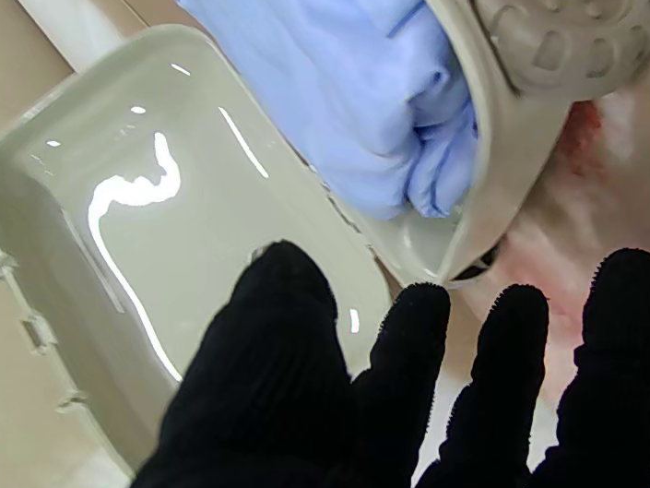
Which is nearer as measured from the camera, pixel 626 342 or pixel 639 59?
pixel 626 342

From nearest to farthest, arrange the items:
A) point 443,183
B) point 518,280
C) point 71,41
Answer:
point 443,183 < point 518,280 < point 71,41

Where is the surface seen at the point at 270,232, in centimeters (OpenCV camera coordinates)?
(-3.8, -0.7, 38.5)

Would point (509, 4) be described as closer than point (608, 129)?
Yes

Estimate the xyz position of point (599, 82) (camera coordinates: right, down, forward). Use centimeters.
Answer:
(7.5, -4.4, 13.0)

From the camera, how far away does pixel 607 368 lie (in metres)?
0.100

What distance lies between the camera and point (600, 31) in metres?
0.124

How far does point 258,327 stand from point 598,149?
7.14 inches

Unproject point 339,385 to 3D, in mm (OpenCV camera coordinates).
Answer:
(2, 20, 71)

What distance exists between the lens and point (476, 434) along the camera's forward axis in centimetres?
11.6

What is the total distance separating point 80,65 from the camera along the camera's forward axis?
508 mm

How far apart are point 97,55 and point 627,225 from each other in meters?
0.479

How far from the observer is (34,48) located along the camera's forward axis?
512mm

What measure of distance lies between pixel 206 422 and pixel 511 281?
307 mm

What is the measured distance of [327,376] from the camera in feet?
0.226

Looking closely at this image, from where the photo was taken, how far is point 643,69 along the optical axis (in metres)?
0.158

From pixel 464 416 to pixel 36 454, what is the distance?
35.2 cm

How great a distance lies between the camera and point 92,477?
14.49 inches

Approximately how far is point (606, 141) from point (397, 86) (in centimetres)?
9.5

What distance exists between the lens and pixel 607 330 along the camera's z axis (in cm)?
10.4

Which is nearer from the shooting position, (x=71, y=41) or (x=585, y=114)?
(x=585, y=114)

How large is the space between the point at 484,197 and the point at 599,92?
4.8cm

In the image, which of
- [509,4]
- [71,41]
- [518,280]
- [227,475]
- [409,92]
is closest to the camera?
[227,475]
